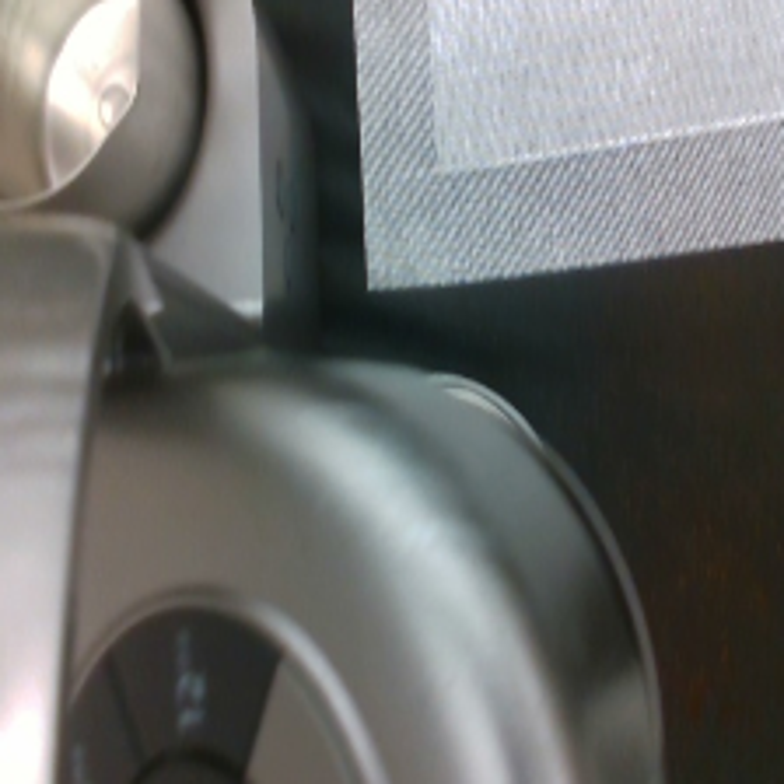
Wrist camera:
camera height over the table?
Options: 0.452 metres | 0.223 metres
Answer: 0.452 metres
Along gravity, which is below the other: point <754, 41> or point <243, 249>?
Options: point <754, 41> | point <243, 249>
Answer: point <754, 41>
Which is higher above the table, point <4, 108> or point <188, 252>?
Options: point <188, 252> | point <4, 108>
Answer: point <188, 252>
